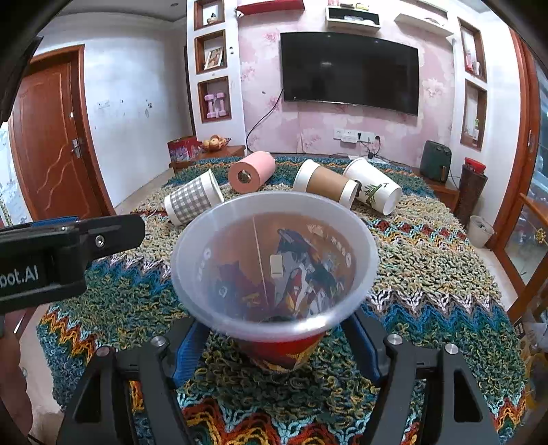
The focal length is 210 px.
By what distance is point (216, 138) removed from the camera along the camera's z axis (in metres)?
1.408

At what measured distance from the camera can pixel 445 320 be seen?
152 millimetres

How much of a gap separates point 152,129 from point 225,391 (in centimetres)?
293.5

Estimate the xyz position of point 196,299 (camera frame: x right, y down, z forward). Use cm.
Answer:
(-3.0, 2.1, 7.1)

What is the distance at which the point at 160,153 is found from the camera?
234.9 cm

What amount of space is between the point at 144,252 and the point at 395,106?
177.5cm

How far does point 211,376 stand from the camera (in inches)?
5.41

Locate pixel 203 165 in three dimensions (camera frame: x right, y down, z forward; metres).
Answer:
(-0.215, -0.223, 0.565)

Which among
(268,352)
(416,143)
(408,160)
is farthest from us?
(408,160)

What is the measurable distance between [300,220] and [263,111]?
5.606 ft

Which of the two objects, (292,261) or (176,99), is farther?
(176,99)

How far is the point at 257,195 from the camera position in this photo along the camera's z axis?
0.126 metres

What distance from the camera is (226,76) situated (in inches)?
48.62

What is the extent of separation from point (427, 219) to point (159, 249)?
0.425 m

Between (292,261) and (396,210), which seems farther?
(396,210)

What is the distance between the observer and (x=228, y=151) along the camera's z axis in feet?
4.666

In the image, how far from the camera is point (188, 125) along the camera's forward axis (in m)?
2.747
